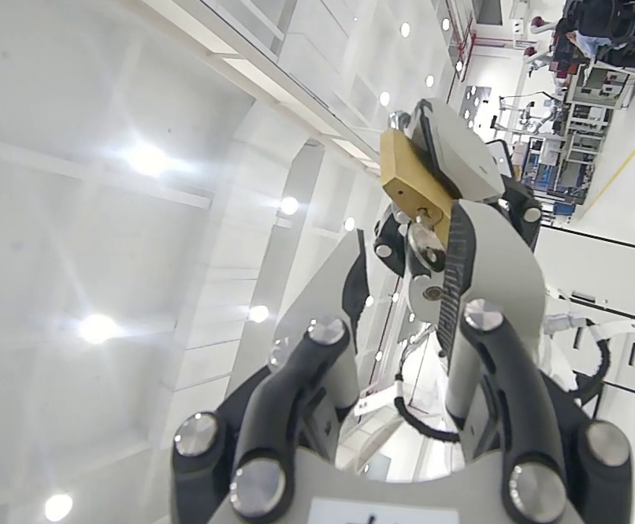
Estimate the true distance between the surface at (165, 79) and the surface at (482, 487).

400 cm

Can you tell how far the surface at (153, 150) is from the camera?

348 cm

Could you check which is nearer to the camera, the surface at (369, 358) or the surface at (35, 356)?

the surface at (35, 356)

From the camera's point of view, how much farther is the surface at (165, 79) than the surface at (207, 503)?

335 cm

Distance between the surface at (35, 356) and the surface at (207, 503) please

399 cm

